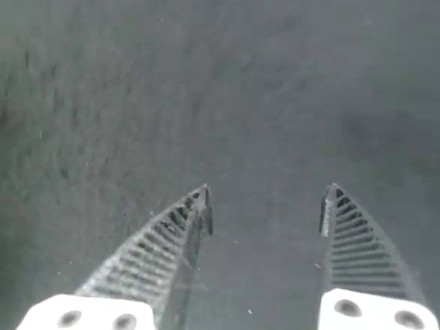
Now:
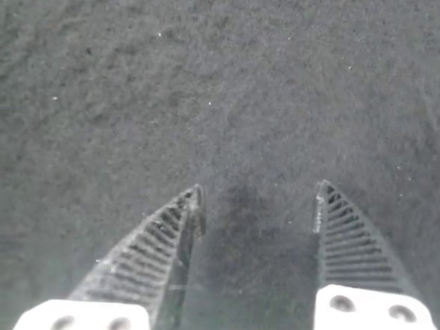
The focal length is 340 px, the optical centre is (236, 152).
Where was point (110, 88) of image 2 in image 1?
[13, 177]
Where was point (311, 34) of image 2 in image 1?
[122, 92]
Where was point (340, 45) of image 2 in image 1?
[143, 92]
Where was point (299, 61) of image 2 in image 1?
[120, 113]
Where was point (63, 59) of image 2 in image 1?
out of view
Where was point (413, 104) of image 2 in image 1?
[202, 111]
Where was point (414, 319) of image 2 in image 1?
on the gripper
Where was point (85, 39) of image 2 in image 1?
out of view
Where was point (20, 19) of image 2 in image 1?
out of view
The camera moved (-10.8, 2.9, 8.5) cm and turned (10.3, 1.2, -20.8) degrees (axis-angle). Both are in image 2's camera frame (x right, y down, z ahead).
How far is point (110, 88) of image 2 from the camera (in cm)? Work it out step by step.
Same point in image 1: (13, 177)
Lens distortion: small
Without the rotation = (13, 177) rotated by (-10.3, -1.2, 20.8) degrees = (-4, 154)
Disparity in x = -4 - 110 = -114 px
Pixels from centre = -4 - 236 = -240 px
Depth = (focal length * move right - pixels from centre * move ahead) / disparity = (340 * (-10.8) - (-240) * 8.5) / (-114) = (-3672 - (-2040)) / (-114) = -1632 / (-114) = 14.3 cm
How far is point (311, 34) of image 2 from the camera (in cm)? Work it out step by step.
Same point in image 1: (122, 92)
Lens distortion: small
Without the rotation = (122, 92) rotated by (-10.3, -1.2, 20.8) degrees = (135, 115)
Disparity in x = 135 - 311 = -176 px
Pixels from centre = 135 - 236 = -101 px
Depth = (focal length * move right - pixels from centre * move ahead) / disparity = (340 * (-10.8) - (-101) * 8.5) / (-176) = (-3672 - (-858.5)) / (-176) = -2813.5 / (-176) = 16.0 cm
